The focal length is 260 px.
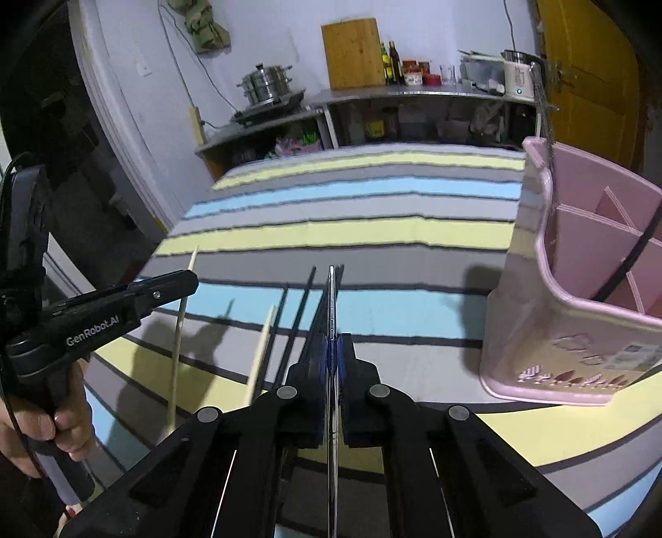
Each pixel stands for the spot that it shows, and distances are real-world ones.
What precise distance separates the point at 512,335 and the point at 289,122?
4.159 feet

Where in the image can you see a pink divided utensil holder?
(579, 290)

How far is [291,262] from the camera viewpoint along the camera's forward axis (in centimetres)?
27.9

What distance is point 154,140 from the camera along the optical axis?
0.882 metres

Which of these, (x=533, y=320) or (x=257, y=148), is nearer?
(x=533, y=320)

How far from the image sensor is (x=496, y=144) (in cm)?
104.7

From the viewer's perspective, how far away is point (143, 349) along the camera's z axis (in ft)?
0.801

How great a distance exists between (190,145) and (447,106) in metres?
1.434

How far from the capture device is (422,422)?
6.3cm

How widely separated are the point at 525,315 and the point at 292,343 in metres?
0.175

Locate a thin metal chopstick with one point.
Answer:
(331, 290)

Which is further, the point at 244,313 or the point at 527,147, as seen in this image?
the point at 244,313

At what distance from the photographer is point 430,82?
0.950 m

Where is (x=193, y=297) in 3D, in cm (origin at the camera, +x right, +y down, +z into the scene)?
(-16.8, 2.4, 28.2)

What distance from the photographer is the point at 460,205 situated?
27.8 cm

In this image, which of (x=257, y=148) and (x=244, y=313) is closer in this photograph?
(x=244, y=313)

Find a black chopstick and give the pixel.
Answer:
(634,253)

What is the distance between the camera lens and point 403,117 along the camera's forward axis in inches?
45.38

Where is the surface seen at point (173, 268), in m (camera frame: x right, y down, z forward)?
(-0.235, -0.013, 0.336)

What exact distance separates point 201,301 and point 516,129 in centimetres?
165.0
